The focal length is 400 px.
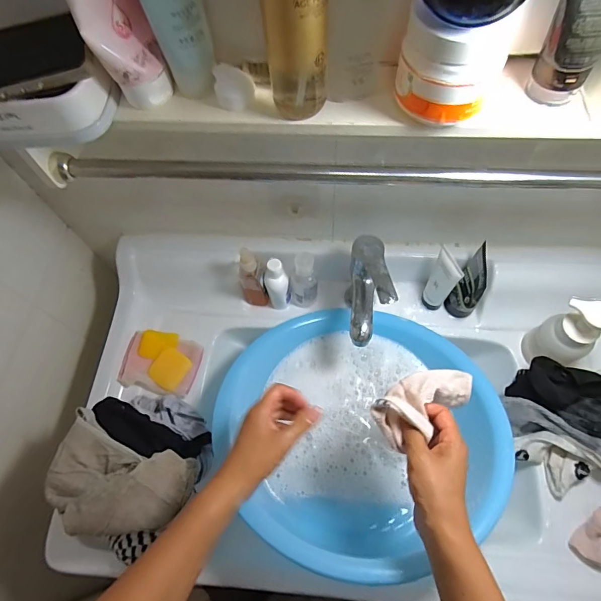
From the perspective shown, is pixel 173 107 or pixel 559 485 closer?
pixel 173 107

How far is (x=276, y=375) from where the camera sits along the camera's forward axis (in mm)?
633

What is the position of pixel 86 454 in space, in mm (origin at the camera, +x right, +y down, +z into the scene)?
(-255, 183, 472)

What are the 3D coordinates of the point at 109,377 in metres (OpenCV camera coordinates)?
(-0.298, 0.121, 0.621)

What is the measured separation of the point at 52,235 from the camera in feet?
2.07

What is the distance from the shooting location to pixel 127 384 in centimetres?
62.3

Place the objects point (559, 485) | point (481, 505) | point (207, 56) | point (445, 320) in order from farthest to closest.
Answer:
point (445, 320) > point (559, 485) > point (481, 505) > point (207, 56)

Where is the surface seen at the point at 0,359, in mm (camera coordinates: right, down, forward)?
(-416, 81, 550)

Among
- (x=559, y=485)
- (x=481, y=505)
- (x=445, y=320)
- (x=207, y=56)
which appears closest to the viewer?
(x=207, y=56)

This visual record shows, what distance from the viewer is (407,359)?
632 mm

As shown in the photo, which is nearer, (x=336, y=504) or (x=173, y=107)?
(x=173, y=107)

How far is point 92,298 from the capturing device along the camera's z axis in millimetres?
745

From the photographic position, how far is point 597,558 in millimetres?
487

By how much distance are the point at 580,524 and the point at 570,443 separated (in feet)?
0.33

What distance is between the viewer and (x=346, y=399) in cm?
61.0

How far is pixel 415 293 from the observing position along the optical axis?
2.173ft

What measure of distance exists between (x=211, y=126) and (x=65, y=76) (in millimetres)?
110

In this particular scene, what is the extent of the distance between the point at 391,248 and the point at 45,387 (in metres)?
0.60

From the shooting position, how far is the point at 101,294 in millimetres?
767

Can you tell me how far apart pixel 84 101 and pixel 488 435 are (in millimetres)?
555

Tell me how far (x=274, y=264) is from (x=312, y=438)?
266 millimetres

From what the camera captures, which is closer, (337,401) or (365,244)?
(365,244)

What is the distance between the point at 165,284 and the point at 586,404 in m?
0.65
